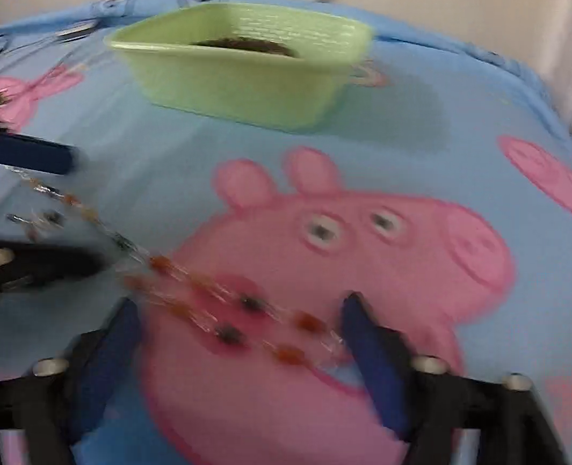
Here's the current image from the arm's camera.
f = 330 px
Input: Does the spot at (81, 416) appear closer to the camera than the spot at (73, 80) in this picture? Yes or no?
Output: yes
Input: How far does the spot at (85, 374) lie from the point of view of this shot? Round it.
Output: 6 cm
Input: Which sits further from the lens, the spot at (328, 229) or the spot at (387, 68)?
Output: the spot at (387, 68)
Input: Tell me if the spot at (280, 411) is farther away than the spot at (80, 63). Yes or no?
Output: no
